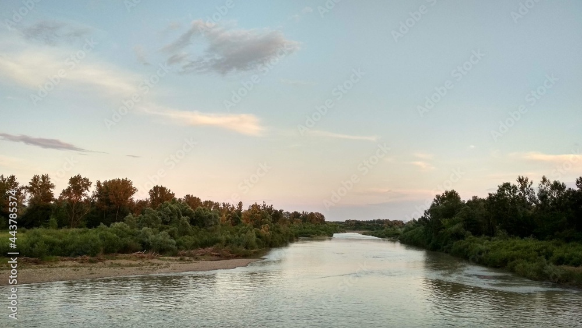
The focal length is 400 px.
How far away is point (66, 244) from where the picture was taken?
37781 millimetres

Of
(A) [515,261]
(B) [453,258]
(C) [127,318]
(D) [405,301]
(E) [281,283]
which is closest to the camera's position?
(C) [127,318]

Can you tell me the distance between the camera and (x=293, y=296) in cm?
2522

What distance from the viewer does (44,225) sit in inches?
2311

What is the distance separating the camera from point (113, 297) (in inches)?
901

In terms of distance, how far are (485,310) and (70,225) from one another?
59.0 meters

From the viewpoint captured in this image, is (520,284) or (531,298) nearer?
(531,298)

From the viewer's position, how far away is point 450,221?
71.0m

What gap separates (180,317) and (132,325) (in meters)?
2.31

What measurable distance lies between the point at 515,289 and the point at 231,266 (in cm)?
2565

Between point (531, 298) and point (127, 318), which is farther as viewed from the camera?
point (531, 298)

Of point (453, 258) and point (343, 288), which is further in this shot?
point (453, 258)

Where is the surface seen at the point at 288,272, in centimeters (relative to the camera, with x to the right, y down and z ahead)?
(-19, 990, 3653)

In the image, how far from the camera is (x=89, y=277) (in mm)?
29531

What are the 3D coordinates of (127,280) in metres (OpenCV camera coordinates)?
(-11.88, 8.47, 29.22)

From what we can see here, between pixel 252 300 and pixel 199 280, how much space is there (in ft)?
28.4

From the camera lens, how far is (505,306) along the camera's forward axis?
22922mm

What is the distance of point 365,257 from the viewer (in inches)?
2238

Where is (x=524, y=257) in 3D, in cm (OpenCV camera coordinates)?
(2238, 900, 3856)

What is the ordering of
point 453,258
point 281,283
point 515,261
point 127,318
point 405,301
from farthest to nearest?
point 453,258, point 515,261, point 281,283, point 405,301, point 127,318

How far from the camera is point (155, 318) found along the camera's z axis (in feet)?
61.5

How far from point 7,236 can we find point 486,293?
40.9 metres

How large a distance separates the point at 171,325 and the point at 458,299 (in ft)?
57.1
